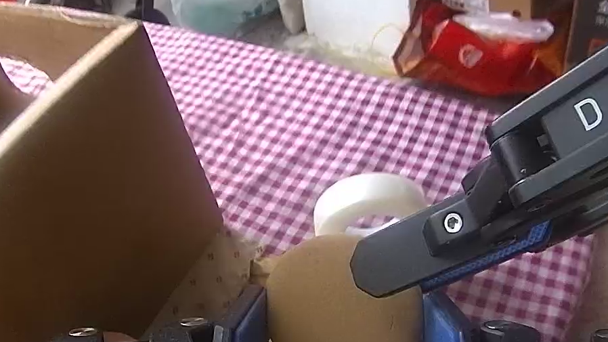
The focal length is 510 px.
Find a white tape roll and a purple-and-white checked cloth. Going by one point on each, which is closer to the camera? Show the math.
White tape roll: at (367, 204), depth ≈ 19.2 cm
Purple-and-white checked cloth: at (319, 116), depth ≈ 29.7 cm
Depths: 19.2 < 29.7
Closer to the camera: white tape roll
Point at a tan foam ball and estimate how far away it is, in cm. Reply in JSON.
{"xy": [343, 312], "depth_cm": 12.9}
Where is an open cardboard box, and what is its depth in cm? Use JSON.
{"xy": [8, 170], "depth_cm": 12.7}
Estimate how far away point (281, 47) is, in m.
1.15
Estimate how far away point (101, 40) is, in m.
0.17
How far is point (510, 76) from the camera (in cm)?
90.9
